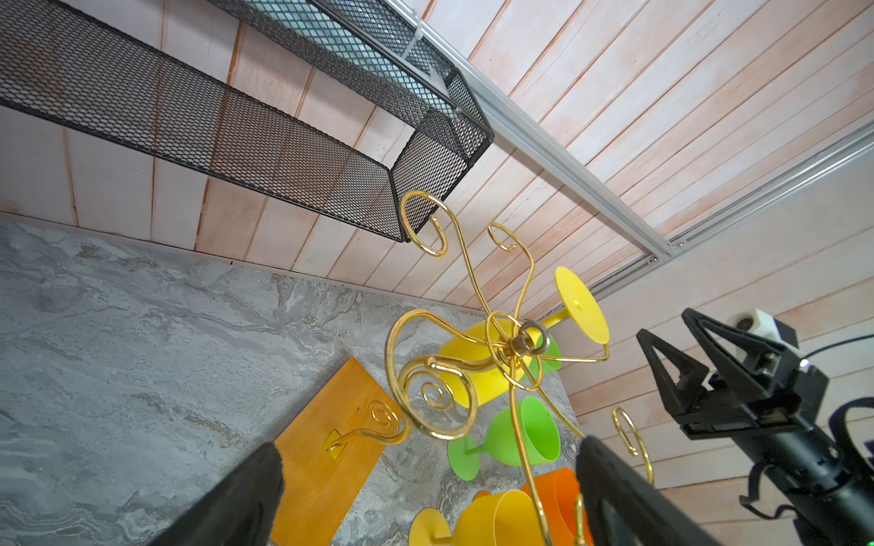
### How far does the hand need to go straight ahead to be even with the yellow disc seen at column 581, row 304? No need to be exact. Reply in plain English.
The gripper's remaining advance to be level with the yellow disc seen at column 581, row 304 is 0.18 metres.

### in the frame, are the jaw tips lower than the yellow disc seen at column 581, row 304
Yes.

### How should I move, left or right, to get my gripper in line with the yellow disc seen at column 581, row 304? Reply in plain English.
The yellow disc seen at column 581, row 304 lies to the gripper's right.

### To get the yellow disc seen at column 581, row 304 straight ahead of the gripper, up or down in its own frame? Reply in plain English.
To aim directly at the yellow disc seen at column 581, row 304, the end effector must shift, in its own frame, down.

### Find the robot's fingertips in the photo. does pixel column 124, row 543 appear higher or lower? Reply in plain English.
In the photo, pixel column 124, row 543 appears lower than the robot's fingertips.

